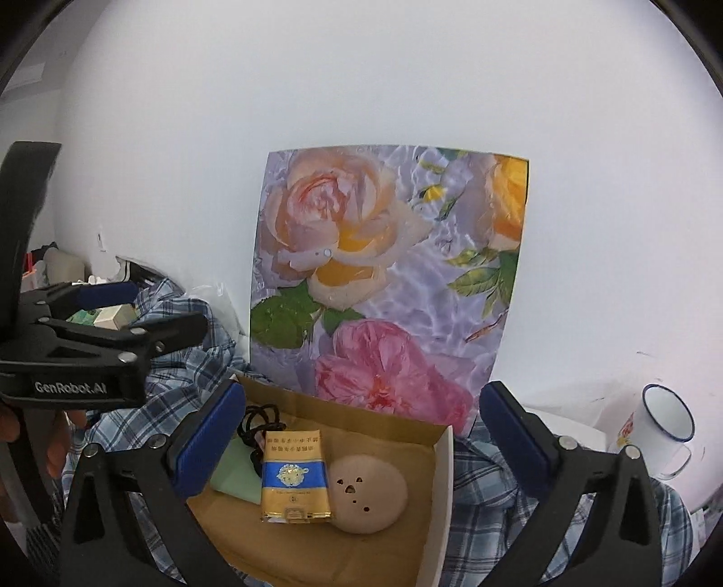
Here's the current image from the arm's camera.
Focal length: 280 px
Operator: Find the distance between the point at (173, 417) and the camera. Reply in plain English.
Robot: The point at (173, 417) lies at roughly 0.260 meters from the camera.
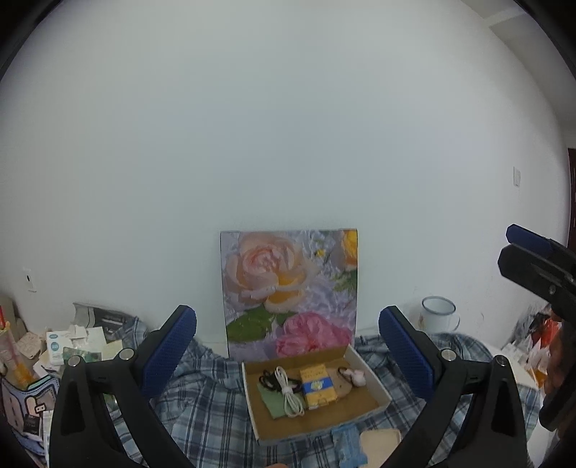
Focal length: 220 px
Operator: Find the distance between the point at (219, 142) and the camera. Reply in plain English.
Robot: The point at (219, 142) lies at roughly 0.428 meters from the camera.
